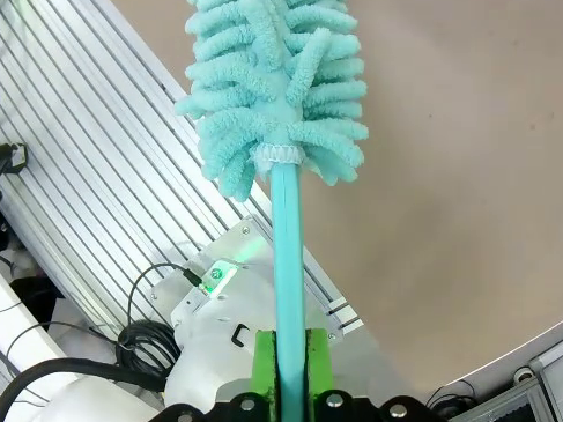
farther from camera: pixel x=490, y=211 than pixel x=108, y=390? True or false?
True
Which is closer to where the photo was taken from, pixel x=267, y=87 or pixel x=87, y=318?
Pixel x=267, y=87
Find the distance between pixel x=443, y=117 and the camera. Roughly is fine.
366 millimeters
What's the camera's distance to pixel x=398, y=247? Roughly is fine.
416 millimeters
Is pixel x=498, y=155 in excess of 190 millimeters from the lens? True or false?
True
